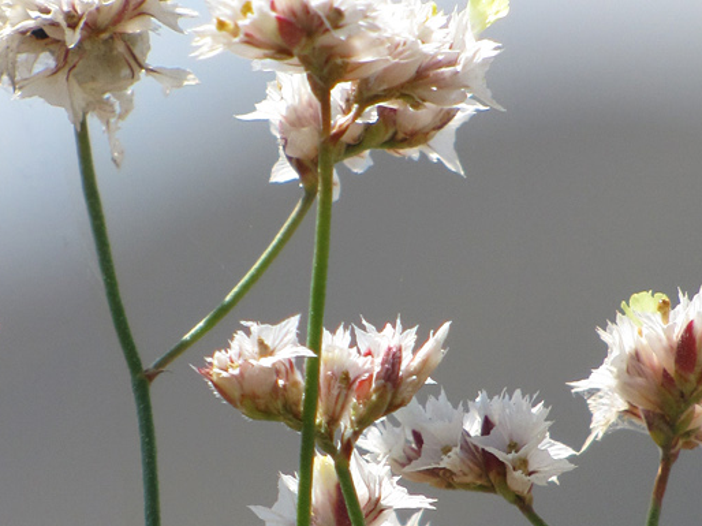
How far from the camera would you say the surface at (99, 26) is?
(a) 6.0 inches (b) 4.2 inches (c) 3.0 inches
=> a
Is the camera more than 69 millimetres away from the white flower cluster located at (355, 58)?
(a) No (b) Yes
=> b
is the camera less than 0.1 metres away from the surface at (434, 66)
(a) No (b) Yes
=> a
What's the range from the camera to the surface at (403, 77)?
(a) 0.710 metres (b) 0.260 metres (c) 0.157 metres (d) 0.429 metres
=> c
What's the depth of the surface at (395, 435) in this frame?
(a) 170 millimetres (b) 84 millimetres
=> a
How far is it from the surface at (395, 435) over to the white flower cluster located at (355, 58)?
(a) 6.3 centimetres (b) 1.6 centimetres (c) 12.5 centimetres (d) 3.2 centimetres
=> d
